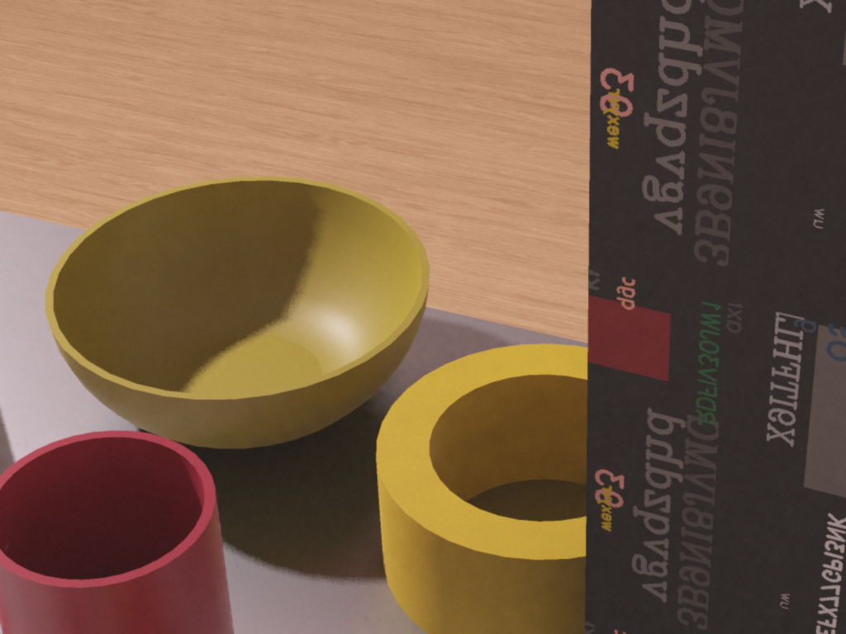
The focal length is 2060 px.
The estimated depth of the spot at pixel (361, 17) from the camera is 2980 millimeters.
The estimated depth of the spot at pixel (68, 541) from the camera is 610 millimeters.
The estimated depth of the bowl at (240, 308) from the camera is 822 millimeters.
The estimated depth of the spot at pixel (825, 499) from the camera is 532 millimeters.
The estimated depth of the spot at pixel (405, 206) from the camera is 2573 millimeters.
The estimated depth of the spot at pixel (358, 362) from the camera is 719 millimeters.
